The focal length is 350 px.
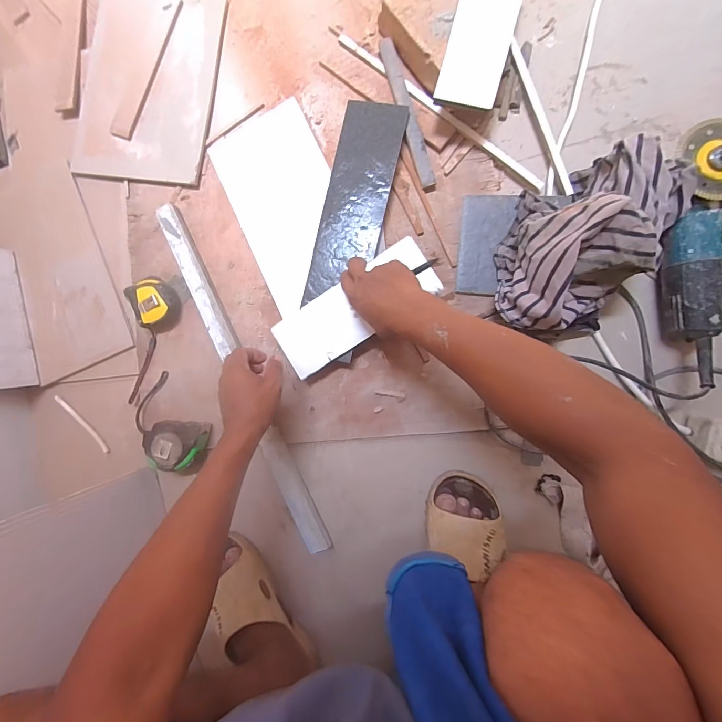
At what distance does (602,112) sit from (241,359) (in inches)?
25.24

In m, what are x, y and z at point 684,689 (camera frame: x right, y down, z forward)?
(0.152, 0.155, 0.177)

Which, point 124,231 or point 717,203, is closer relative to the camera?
point 717,203

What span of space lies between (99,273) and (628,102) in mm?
886

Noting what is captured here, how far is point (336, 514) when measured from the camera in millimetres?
563

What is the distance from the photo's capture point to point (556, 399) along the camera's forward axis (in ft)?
0.97

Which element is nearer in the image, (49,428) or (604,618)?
(604,618)

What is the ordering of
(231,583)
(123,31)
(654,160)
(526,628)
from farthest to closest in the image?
(123,31) → (231,583) → (654,160) → (526,628)

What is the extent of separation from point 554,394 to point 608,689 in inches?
7.34

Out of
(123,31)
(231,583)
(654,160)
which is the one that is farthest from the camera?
(123,31)

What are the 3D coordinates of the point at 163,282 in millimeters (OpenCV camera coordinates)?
(-335, -132, 570)

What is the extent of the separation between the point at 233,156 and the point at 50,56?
42.0 centimetres

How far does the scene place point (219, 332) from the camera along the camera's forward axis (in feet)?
1.82

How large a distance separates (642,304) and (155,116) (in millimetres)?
832

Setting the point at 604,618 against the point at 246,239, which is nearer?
the point at 604,618

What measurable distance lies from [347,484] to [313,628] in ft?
0.74

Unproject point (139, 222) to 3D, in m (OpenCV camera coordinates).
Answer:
(-0.384, -0.240, 0.580)

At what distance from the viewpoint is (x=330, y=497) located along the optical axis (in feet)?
1.85

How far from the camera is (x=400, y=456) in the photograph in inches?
22.16

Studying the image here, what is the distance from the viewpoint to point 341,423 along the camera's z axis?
561mm

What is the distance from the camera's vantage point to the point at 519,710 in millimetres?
162

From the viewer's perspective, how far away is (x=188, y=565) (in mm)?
303

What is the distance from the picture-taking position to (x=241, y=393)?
41.6 centimetres
